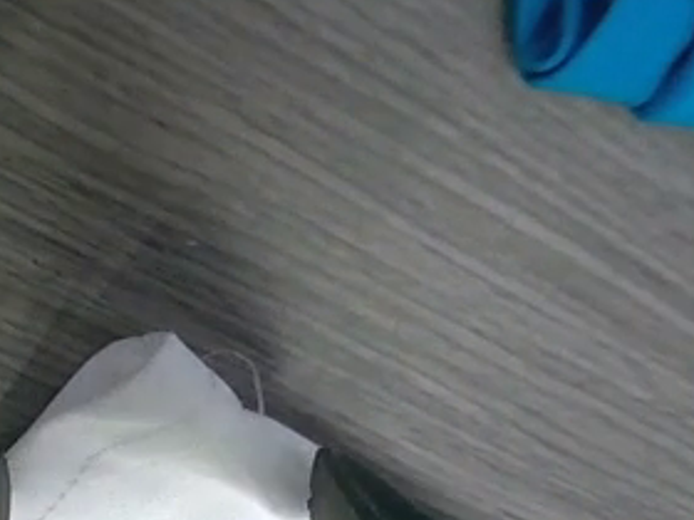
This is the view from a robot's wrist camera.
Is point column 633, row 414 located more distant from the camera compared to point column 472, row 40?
Yes.

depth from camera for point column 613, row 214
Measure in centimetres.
17.2

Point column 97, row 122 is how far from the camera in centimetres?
13.8

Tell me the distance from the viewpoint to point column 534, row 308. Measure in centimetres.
17.3

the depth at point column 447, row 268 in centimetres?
16.5

